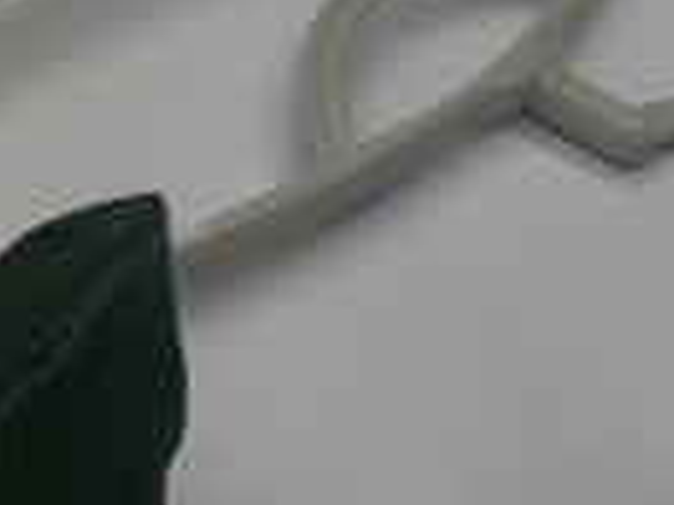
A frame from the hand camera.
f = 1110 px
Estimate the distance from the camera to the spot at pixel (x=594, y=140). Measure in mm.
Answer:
248 mm.
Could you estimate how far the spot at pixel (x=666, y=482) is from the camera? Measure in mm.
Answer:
189 mm.
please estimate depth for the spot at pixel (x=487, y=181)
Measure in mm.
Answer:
240 mm.
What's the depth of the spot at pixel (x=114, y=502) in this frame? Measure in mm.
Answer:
83 mm.
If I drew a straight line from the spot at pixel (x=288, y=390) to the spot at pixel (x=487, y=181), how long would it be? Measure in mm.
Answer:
72 mm.
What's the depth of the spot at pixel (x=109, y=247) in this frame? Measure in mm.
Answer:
86 mm.
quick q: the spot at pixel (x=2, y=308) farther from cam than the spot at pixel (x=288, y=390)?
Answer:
No.
